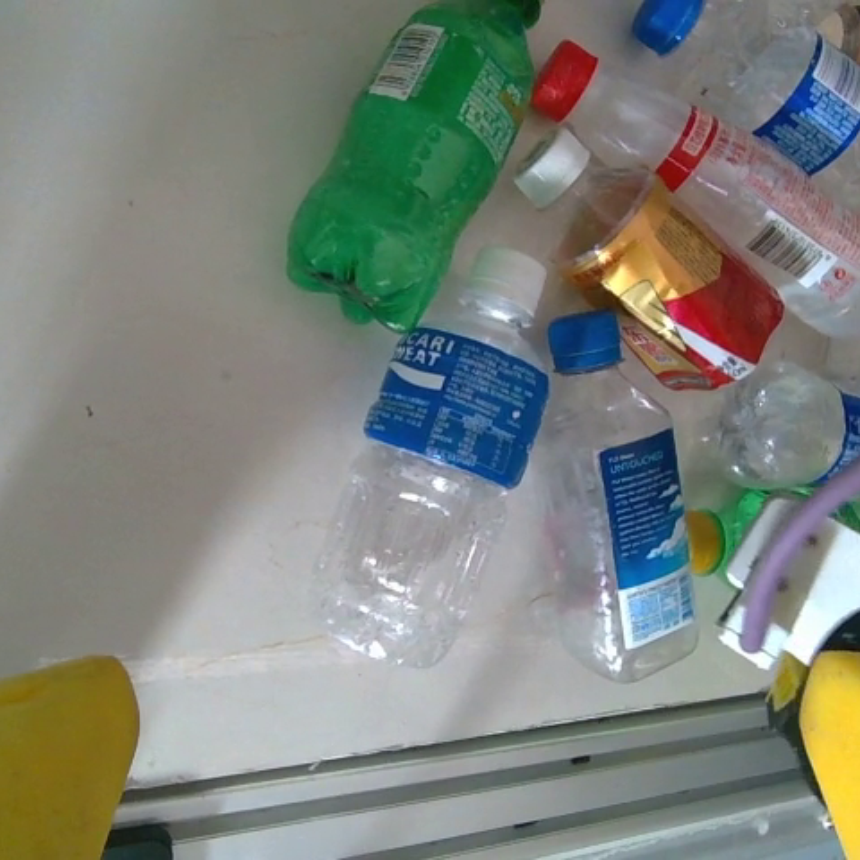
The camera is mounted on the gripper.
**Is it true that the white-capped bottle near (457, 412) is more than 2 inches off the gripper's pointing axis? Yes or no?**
No.

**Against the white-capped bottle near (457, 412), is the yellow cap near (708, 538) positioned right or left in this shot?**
Right.

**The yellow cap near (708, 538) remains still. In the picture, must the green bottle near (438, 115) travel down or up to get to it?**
Down.

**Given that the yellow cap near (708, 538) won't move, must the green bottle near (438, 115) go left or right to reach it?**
Right.

